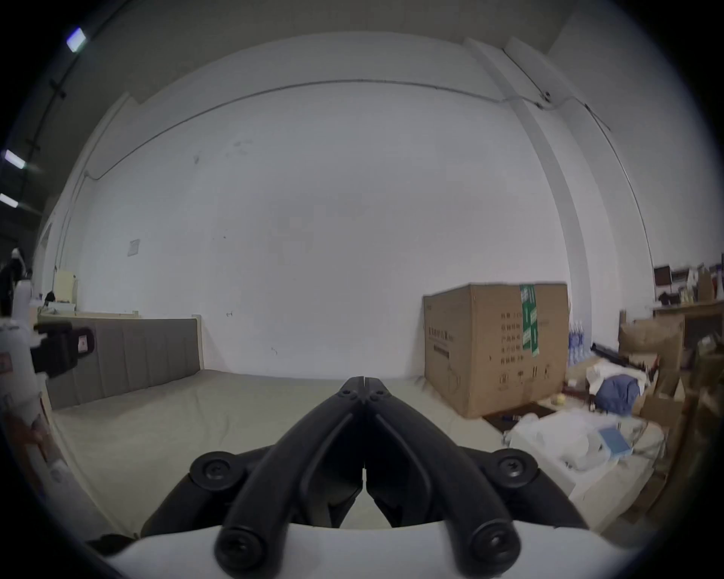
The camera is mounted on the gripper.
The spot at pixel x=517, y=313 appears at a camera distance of 65.2 cm.
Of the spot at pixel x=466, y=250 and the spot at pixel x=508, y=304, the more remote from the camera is the spot at pixel x=466, y=250.
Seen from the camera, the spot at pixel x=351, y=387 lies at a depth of 9.8 cm.
